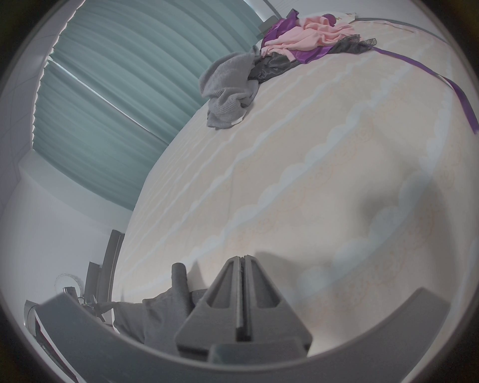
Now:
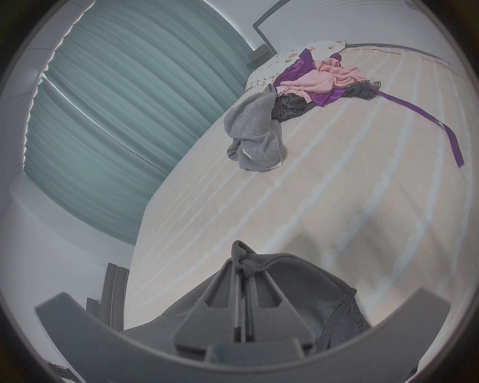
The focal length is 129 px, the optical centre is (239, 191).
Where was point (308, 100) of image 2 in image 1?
[291, 58]
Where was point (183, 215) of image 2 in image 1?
[165, 176]
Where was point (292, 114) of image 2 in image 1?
[272, 73]
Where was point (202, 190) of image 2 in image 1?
[182, 152]
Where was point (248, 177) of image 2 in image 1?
[214, 135]
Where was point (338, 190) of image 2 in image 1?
[283, 136]
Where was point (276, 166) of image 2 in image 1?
[237, 122]
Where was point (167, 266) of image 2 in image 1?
[144, 222]
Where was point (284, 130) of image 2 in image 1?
[260, 88]
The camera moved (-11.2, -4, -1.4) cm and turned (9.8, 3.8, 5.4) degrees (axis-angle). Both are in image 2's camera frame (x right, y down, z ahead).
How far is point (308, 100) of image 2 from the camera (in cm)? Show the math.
In image 1: (291, 58)
Lens distortion: too large to triangulate
Estimated depth ≈ 28.9 cm
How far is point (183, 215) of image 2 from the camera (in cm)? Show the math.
In image 1: (165, 176)
Lens distortion: too large to triangulate
Estimated depth ≈ 45.1 cm
